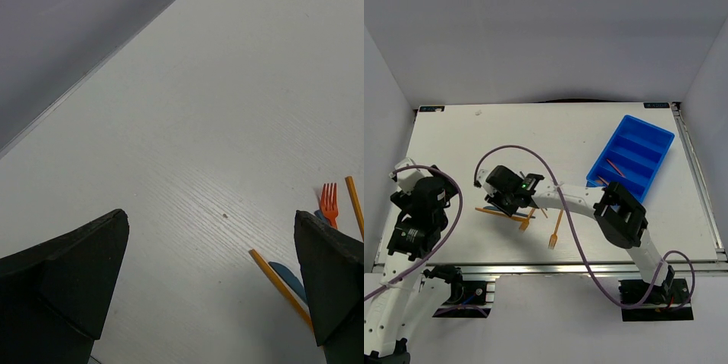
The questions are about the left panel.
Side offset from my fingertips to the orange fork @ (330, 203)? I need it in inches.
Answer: 6.0 in right
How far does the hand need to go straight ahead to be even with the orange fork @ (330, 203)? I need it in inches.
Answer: ~6.2 in
